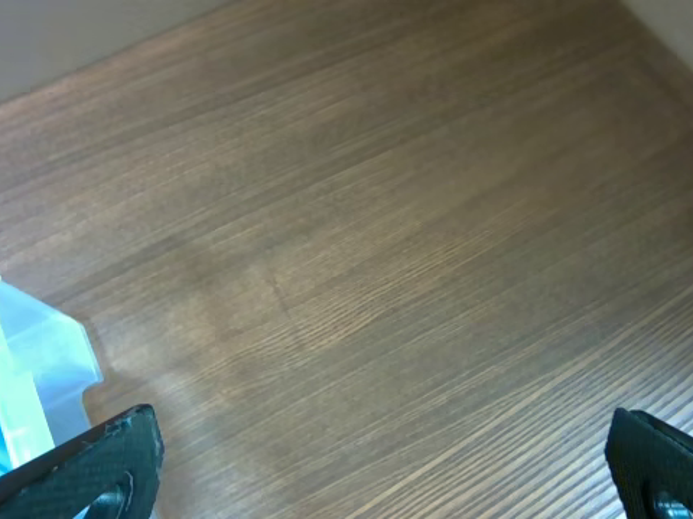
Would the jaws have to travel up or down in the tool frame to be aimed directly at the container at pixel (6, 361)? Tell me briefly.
Shift down.
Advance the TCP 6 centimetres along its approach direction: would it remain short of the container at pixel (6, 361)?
yes
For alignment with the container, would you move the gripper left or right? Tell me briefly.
Going by the photo, left.
